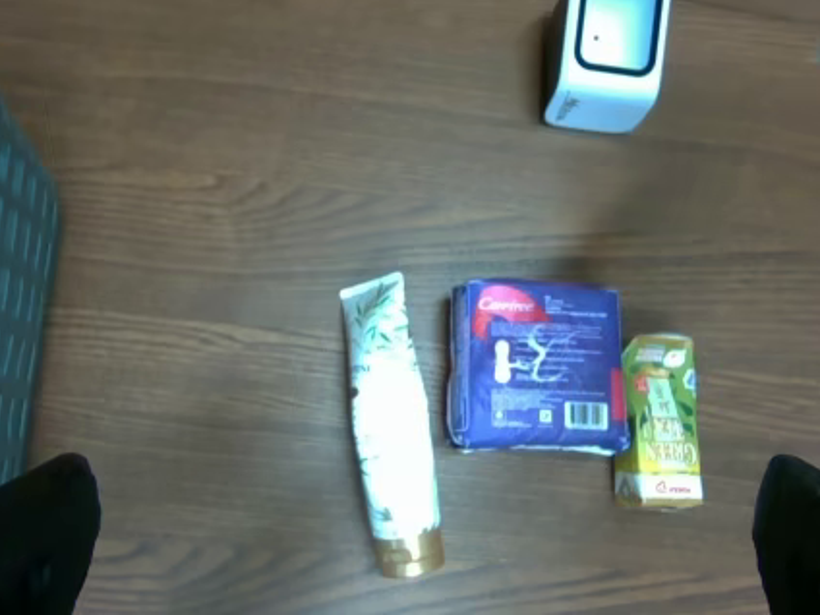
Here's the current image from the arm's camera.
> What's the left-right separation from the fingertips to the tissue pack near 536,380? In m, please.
0.086 right
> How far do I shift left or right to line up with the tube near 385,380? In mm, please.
23 left
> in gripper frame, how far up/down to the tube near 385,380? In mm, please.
196 down
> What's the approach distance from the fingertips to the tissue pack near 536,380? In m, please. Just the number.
0.304
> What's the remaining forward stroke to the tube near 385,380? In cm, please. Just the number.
29.7
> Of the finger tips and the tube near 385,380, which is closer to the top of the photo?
the tube near 385,380
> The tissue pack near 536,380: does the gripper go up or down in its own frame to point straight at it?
down
